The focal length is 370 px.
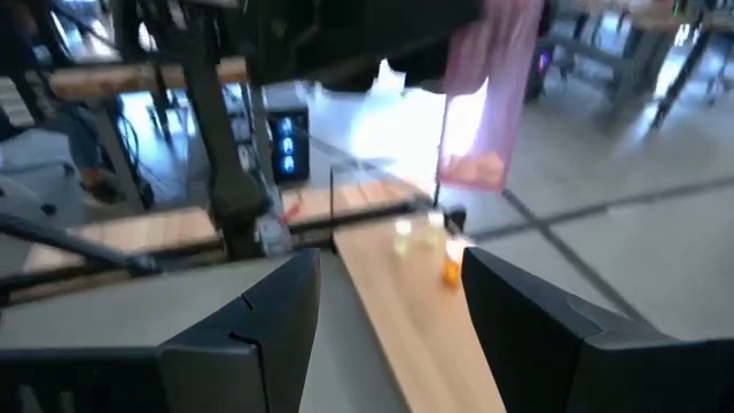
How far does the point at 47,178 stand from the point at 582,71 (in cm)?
422.8

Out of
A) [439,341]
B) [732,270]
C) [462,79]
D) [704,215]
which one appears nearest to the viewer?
[462,79]

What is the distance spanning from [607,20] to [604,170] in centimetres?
152.8

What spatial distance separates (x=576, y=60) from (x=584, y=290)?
263.7 centimetres

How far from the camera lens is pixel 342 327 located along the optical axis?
559mm

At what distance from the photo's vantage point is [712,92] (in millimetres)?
3570

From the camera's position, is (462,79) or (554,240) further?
(554,240)

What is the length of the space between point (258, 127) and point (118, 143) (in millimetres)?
685

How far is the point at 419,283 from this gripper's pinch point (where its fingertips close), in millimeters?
482

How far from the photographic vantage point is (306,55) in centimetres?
12.9

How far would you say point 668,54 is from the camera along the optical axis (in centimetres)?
287.2

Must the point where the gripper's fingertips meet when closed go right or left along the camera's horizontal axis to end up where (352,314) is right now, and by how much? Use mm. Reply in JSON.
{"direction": "left", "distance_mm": 29}

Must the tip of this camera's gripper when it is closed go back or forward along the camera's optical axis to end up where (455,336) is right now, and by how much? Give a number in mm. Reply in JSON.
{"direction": "forward", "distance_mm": 395}

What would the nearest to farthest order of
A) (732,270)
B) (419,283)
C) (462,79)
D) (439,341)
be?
1. (462,79)
2. (439,341)
3. (419,283)
4. (732,270)

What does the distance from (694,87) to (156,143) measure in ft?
15.769

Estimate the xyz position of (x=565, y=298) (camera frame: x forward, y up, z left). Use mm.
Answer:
(72, -18, -39)

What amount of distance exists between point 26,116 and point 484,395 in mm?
1658

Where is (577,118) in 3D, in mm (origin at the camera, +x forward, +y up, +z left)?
(3211, 742, -1842)

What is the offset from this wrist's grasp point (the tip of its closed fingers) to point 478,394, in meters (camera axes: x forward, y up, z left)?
(0.335, -0.208, -0.126)

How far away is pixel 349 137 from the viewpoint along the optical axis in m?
2.667

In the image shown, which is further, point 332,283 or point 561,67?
point 561,67

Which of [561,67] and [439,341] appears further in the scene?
[561,67]

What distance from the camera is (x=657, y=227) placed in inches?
82.67

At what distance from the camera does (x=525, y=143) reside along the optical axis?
284.5 cm

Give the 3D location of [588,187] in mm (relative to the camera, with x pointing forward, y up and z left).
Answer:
(2398, 110, -1449)

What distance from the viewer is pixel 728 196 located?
2342 millimetres

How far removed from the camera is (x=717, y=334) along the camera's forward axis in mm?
1559
